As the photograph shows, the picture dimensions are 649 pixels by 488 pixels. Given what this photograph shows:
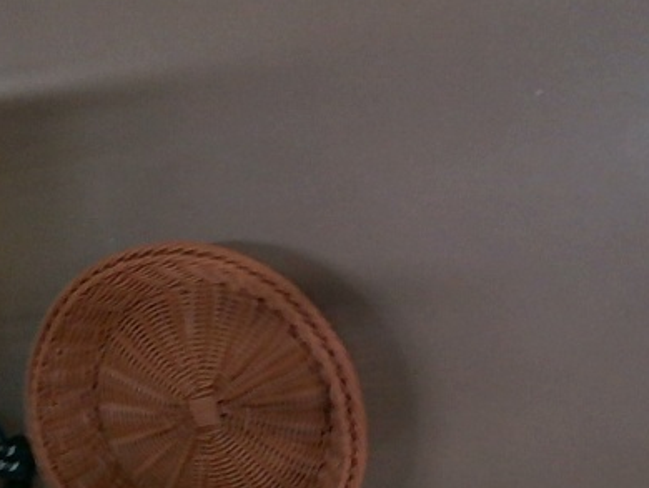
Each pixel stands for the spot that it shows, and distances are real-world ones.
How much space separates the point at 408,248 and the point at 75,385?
31.2 centimetres

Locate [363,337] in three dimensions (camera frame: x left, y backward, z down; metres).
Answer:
(-0.032, -0.520, 0.076)

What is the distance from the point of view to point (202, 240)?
0.551 m

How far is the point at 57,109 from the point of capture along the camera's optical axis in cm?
57.7

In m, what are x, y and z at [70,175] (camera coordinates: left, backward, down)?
(0.217, -0.579, -0.057)

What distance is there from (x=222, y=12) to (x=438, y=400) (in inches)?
13.82

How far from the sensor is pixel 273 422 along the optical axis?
0.531m

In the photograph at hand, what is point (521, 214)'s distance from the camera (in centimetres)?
48.1

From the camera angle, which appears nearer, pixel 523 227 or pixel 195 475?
pixel 523 227

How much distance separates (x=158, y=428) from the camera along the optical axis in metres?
0.563

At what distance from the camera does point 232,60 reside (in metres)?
0.533

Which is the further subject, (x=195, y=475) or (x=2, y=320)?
(x=2, y=320)

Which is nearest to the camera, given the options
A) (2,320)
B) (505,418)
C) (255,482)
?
(505,418)

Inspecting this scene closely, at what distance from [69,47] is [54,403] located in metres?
0.299

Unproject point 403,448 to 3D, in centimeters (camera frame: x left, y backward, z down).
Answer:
(-6.6, -51.8, 17.0)

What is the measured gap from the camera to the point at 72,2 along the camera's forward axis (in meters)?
0.565

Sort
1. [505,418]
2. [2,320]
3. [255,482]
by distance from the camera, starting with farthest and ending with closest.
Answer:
[2,320], [255,482], [505,418]

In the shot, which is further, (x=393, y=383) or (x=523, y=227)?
(x=393, y=383)

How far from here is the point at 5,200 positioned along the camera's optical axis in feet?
1.962

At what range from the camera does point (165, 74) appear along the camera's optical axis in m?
0.548

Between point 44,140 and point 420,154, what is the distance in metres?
0.325

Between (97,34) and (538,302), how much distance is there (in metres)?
0.416

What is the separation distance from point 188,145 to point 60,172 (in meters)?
0.122
